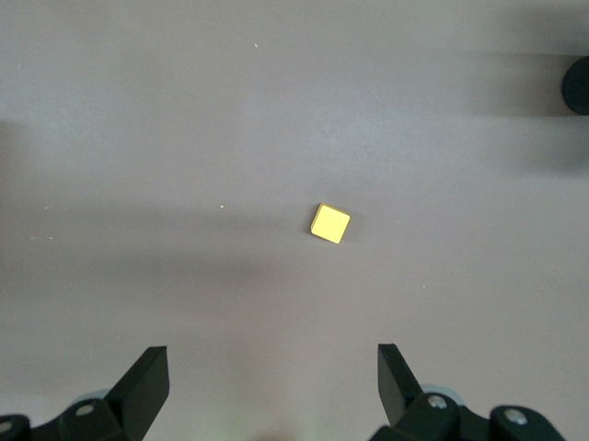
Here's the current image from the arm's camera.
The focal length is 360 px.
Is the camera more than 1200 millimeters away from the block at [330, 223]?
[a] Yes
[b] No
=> b
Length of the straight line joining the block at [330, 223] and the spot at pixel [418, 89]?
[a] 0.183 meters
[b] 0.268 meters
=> b
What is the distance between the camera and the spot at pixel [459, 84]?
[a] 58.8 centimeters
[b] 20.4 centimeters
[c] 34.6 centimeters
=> a
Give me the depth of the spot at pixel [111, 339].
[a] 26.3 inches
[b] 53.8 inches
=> a
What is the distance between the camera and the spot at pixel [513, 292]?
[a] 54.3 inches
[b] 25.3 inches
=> b
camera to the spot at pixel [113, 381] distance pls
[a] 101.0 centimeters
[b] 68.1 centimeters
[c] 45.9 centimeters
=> b
